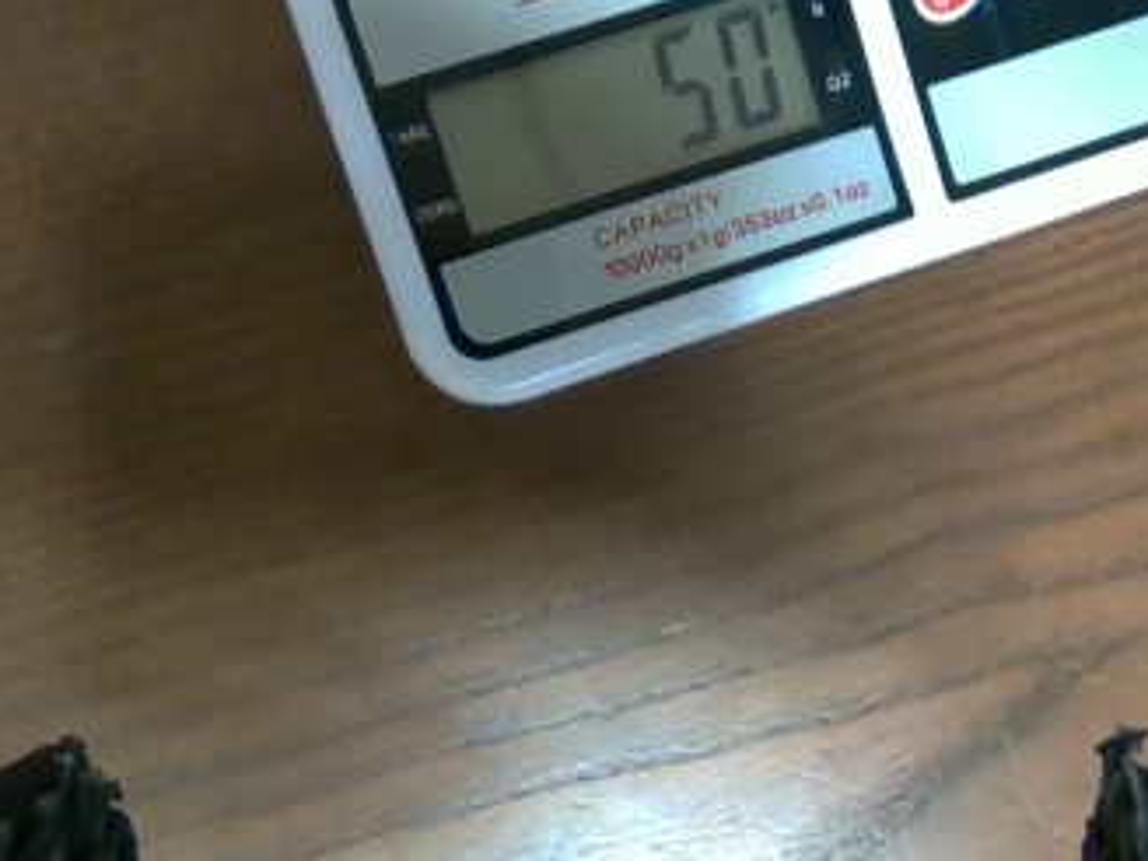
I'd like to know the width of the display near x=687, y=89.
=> 19 mm.
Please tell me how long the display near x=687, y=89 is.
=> 51 mm.
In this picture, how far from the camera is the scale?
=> 154 mm.
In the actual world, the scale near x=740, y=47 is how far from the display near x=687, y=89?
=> 9 mm.
